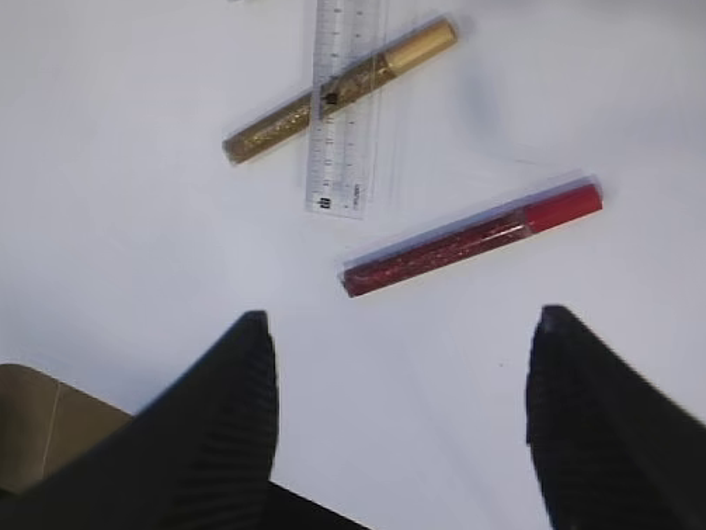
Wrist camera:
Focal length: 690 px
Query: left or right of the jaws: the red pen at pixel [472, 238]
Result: Going by the photo, right.
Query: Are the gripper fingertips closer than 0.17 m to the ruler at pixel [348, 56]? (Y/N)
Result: N.
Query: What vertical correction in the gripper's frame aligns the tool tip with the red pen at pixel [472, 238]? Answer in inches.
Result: Shift 3.2 in down.
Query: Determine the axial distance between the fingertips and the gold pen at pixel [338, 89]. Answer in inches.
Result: Around 8.3 in to go.
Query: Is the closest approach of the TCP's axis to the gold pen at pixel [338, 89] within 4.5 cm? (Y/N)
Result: Y.
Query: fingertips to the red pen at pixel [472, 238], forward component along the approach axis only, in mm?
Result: Close to 176 mm.
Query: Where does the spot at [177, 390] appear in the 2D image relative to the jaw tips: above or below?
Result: The spot at [177, 390] appears below the jaw tips in the 2D image.
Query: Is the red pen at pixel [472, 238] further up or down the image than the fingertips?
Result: The red pen at pixel [472, 238] is further up in the image.
